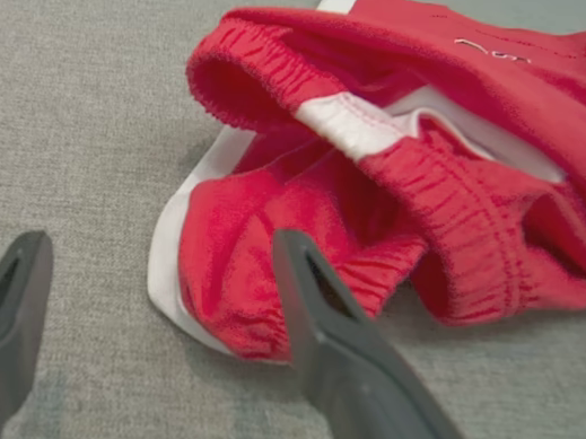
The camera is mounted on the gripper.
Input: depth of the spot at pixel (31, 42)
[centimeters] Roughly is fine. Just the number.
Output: 21
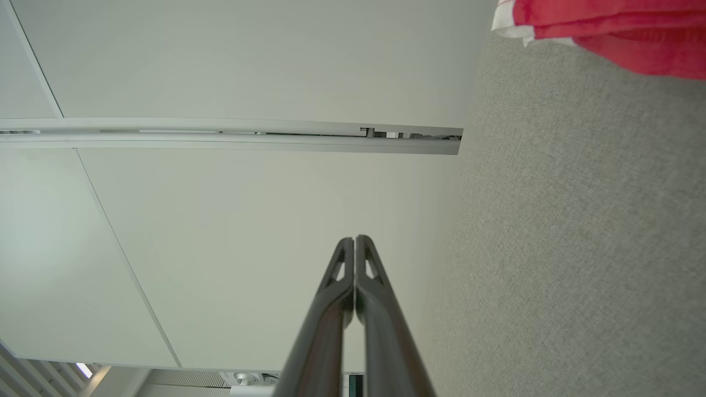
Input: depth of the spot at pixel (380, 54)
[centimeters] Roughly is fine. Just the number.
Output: 59
